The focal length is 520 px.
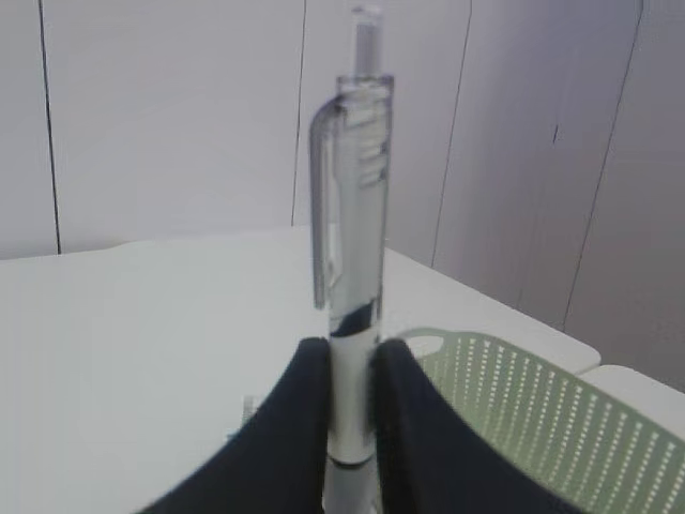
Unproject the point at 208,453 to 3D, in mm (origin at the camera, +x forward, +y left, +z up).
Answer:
(411, 105, -166)

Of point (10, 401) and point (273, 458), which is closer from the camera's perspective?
point (273, 458)

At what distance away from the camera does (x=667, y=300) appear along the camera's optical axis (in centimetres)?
144.6

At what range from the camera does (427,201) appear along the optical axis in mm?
1186

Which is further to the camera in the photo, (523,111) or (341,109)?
(523,111)

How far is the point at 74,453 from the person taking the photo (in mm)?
398

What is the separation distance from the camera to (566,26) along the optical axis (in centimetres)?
125.7

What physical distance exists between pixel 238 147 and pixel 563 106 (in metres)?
0.886

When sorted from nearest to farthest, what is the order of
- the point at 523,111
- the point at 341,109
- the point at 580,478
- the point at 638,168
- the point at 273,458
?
1. the point at 273,458
2. the point at 341,109
3. the point at 580,478
4. the point at 523,111
5. the point at 638,168

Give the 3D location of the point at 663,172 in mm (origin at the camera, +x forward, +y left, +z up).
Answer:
(1409, -848, 177)

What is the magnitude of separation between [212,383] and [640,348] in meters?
1.428

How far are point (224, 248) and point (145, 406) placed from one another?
0.415m

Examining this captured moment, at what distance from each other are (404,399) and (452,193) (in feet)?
3.814

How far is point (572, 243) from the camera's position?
157.8 centimetres

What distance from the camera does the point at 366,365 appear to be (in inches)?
4.40

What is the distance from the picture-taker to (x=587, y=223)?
1589 mm

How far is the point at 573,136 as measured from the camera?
1414 mm

